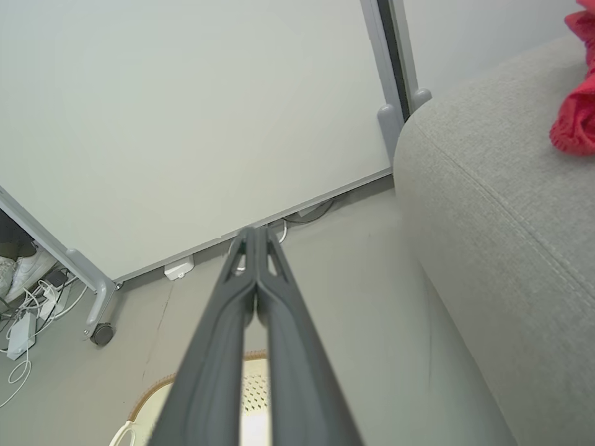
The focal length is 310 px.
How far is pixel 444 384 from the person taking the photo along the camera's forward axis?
487mm

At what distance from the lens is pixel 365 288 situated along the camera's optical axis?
66.5cm

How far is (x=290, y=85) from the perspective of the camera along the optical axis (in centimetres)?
65.6

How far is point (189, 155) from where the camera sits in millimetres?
716

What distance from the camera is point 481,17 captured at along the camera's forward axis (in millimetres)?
631

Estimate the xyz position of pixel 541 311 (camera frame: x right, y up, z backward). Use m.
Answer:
(0.164, -0.060, -0.220)

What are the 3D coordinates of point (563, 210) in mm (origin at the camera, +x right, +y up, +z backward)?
(185, 9, -228)

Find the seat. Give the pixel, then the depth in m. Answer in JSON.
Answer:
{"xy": [533, 235], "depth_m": 0.235}

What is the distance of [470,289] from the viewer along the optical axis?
1.013 feet

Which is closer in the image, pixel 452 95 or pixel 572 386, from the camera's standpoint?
pixel 572 386

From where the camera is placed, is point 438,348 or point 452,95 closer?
point 452,95

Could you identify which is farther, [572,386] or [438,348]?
[438,348]

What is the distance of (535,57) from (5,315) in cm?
190.9

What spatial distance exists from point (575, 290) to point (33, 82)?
0.893 metres

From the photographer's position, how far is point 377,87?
687 mm

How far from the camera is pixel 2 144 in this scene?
0.628 meters

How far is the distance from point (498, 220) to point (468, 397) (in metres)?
0.336

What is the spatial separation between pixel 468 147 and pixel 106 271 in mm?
1004
